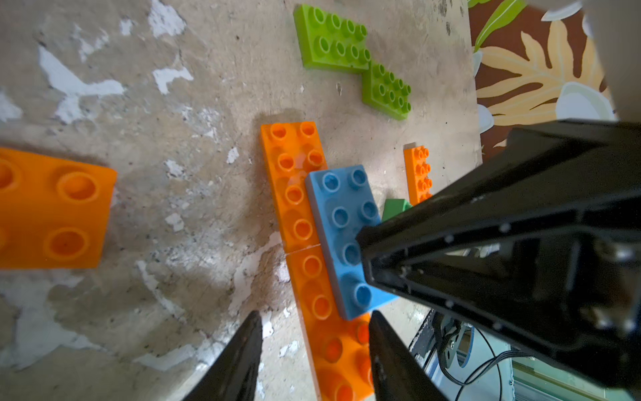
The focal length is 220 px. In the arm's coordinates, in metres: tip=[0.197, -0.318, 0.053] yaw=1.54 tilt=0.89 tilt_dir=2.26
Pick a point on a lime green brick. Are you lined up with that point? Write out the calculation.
Lime green brick: at (330, 36)
Spot straight below the gripper: (317, 324)
Offset right in the image ≈ 0.040 m
Offset up in the image ≈ 0.157 m
Image right, in the arm's axes = (cos(yaw), sin(yaw)) = (cos(1.54), sin(1.54)) = (0.031, 1.000)
Image up, in the arm's axes = (-sin(yaw), cos(yaw)) = (-1.000, 0.031)
Move = offset right × image right + offset up × image up = 0.040 × (0.031, 1.000) + 0.157 × (-1.000, 0.031) = (-0.156, 0.045) m
New position = tip + move = (0.197, -0.318) + (-0.156, 0.045) = (0.041, -0.273) m
Distance to move = √((-0.156)² + 0.045²) = 0.162 m
Lined up (within 0.02 m)? 0.162 ≥ 0.02, so no
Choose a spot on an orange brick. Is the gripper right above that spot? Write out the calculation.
Orange brick: at (54, 192)
Spot straight below the gripper: (317, 324)
Offset right in the image ≈ -0.080 m
Offset up in the image ≈ 0.050 m
Image right, in the arm's axes = (cos(yaw), sin(yaw)) = (cos(1.54), sin(1.54)) = (0.031, 1.000)
Image up, in the arm's axes = (-sin(yaw), cos(yaw)) = (-1.000, 0.031)
Move = offset right × image right + offset up × image up = -0.080 × (0.031, 1.000) + 0.050 × (-1.000, 0.031) = (-0.052, -0.078) m
New position = tip + move = (0.197, -0.318) + (-0.052, -0.078) = (0.145, -0.396) m
Distance to move = √((-0.052)² + (-0.078)²) = 0.094 m
Lined up (within 0.02 m)? 0.094 ≥ 0.02, so no
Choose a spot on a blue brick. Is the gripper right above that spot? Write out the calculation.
Blue brick: at (341, 199)
Spot straight below the gripper: (317, 324)
Offset right in the image ≈ 0.015 m
Offset up in the image ≈ 0.050 m
Image right, in the arm's axes = (cos(yaw), sin(yaw)) = (cos(1.54), sin(1.54)) = (0.031, 1.000)
Image up, in the arm's axes = (-sin(yaw), cos(yaw)) = (-1.000, 0.031)
Move = offset right × image right + offset up × image up = 0.015 × (0.031, 1.000) + 0.050 × (-1.000, 0.031) = (-0.050, 0.017) m
New position = tip + move = (0.197, -0.318) + (-0.050, 0.017) = (0.147, -0.301) m
Distance to move = √((-0.050)² + 0.017²) = 0.053 m
Lined up (within 0.02 m)? 0.053 ≥ 0.02, so no
